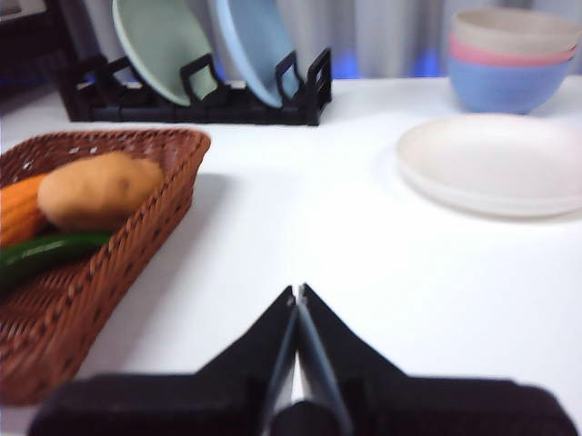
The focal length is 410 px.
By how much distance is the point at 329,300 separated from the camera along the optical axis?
0.958 ft

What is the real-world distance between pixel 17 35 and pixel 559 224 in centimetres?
85.4

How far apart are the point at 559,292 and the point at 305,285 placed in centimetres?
22.9

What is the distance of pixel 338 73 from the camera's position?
0.77 meters

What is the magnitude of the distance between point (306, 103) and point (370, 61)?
24.2cm

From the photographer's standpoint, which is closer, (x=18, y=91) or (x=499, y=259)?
(x=499, y=259)

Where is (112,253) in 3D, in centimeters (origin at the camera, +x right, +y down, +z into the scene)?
(-11.3, 2.3, 25.1)

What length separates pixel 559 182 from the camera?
0.39 metres

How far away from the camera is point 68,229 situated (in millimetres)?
320

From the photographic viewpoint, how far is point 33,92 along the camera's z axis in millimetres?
836

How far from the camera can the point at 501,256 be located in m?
0.32

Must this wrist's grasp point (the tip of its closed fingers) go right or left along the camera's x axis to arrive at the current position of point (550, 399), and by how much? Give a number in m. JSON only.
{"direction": "right", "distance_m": 0.035}

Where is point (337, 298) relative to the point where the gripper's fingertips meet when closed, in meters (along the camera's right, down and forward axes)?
(0.028, 0.032, 0.158)

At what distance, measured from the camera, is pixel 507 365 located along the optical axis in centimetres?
23.8

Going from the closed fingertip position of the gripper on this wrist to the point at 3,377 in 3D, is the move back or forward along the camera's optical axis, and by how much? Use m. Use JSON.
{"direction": "forward", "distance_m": 0.058}

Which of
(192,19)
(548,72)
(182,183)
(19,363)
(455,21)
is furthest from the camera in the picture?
(192,19)

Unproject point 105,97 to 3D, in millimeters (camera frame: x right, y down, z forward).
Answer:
(-301, -187, 646)

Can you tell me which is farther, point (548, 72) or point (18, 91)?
point (18, 91)

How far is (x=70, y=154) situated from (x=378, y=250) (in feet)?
1.08

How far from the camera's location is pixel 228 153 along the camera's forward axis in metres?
0.52

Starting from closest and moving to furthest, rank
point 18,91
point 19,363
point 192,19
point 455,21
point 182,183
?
point 19,363 < point 182,183 < point 455,21 < point 192,19 < point 18,91

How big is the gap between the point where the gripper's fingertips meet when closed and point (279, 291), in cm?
17.2

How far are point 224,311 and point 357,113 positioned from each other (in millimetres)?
409

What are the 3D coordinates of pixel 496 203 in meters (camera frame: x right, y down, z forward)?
(0.163, -0.011, 0.338)

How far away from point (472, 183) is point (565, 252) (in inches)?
4.46

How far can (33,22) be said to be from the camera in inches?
29.22

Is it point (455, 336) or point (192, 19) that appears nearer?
point (455, 336)
